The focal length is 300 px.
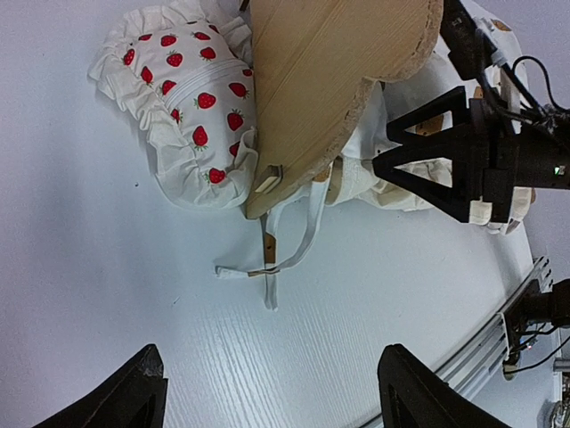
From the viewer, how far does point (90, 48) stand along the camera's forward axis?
0.288 metres

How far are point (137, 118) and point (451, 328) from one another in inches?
19.29

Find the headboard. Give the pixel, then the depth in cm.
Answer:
(329, 80), 17.3 cm

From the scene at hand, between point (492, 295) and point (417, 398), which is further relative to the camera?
point (492, 295)

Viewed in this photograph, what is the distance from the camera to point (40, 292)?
211 millimetres

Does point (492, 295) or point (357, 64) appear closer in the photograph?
point (357, 64)

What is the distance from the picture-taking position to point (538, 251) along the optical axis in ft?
1.820

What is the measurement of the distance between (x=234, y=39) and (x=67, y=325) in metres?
0.353

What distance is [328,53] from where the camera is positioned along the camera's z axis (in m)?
0.173

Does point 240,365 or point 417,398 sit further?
point 240,365

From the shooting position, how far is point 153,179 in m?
0.282

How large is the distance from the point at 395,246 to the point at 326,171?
22.9 centimetres

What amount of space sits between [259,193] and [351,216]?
0.472ft

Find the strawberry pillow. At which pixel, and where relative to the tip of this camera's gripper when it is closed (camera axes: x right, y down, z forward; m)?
(192, 116), offset (-0.078, -0.139, 0.174)

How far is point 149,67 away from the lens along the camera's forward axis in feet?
0.848

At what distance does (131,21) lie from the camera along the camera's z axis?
259mm

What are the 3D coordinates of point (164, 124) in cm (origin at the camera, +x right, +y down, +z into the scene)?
(-10.3, -7.7, 25.8)

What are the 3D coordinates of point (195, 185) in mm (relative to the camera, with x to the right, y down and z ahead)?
(-75, -22, 273)

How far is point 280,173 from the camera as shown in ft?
0.757
